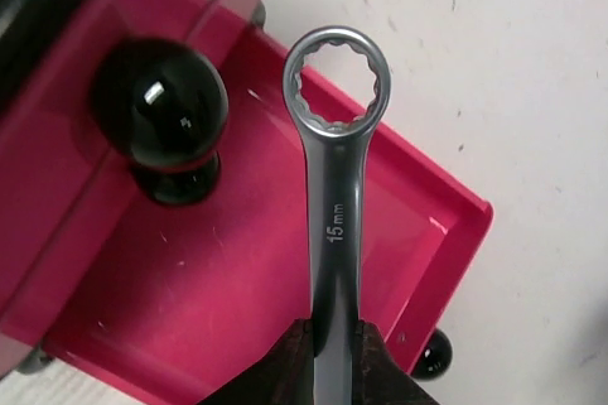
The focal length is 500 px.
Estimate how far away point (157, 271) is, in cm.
24.6
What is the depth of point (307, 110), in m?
0.111
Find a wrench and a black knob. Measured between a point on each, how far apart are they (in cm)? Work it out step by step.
Wrench: at (336, 145), depth: about 11.3 cm
Black knob: at (159, 101), depth: about 10.9 cm
Offset in the image plane: about 4.0 cm
Depth offset = 11.3 - 10.9 = 0.4 cm
Total distance = sqrt(offset in the image plane^2 + depth offset^2) = sqrt(4.0^2 + 0.4^2) = 4.0 cm
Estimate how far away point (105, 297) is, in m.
0.237
